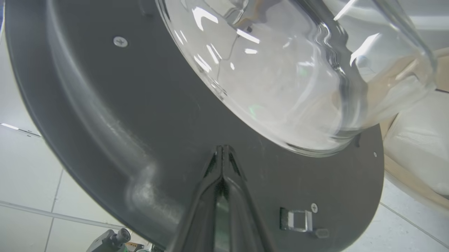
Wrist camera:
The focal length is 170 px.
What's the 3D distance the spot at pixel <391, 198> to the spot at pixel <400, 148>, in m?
0.143 m
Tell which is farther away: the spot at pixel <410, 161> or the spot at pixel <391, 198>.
the spot at pixel <391, 198>
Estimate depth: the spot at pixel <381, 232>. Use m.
0.397 m
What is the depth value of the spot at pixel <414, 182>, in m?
0.322 m
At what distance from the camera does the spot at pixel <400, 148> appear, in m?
0.366 m
